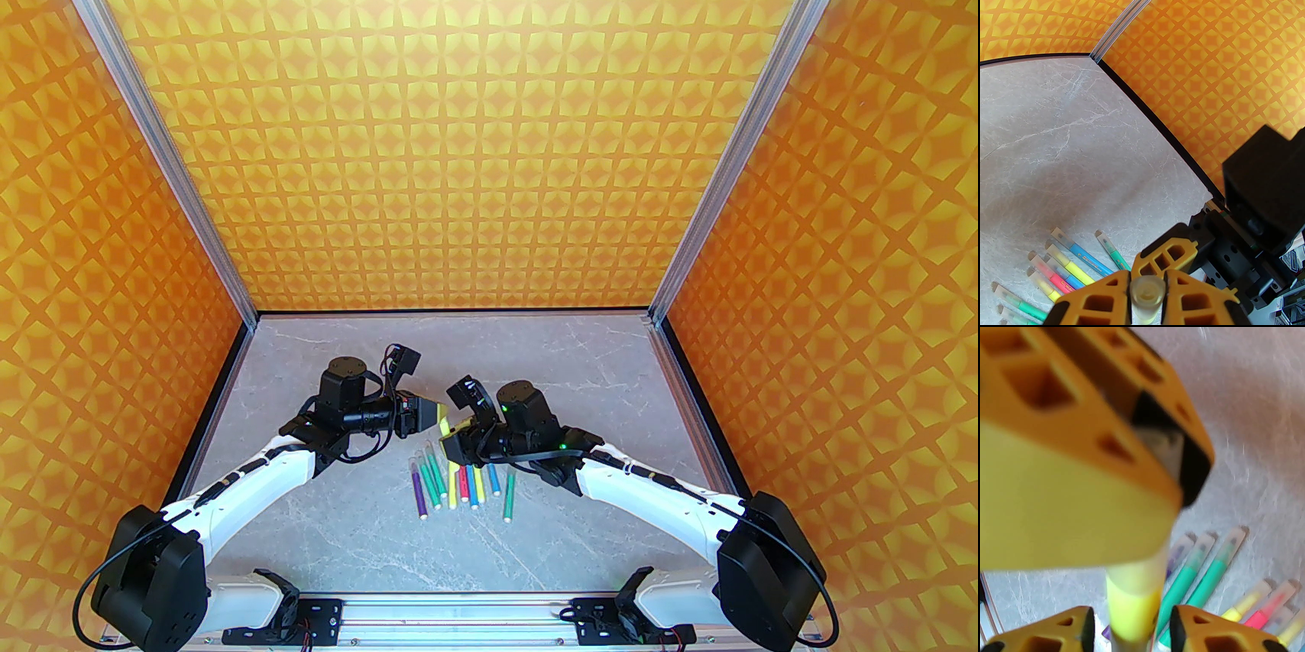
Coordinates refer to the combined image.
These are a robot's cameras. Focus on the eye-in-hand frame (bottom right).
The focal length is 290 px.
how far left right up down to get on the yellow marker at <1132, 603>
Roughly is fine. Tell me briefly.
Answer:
Go 0cm to the right and 2cm up.
